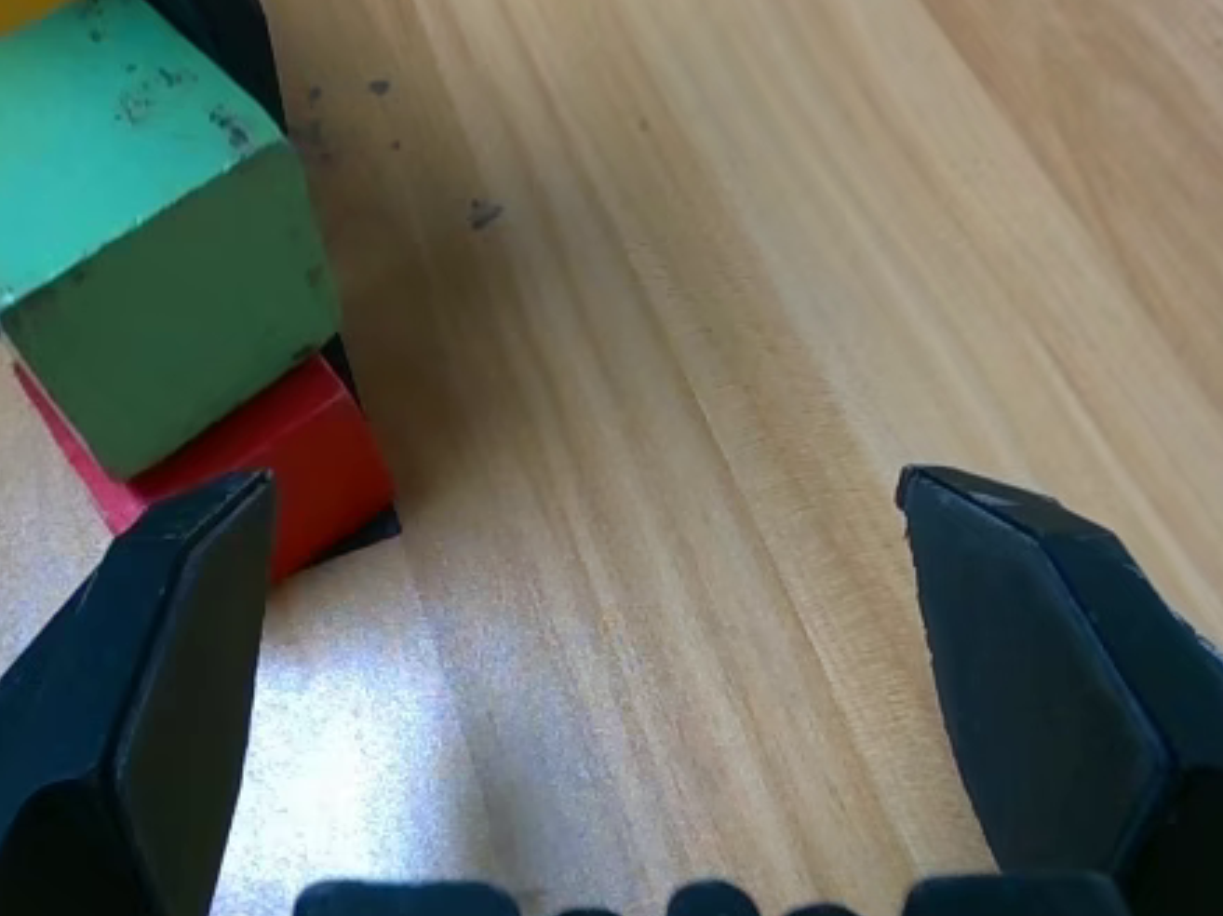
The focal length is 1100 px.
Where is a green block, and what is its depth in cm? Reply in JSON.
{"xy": [107, 188], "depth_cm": 12.8}
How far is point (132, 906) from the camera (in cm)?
8.7
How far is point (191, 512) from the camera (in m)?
0.110
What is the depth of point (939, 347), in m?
0.196
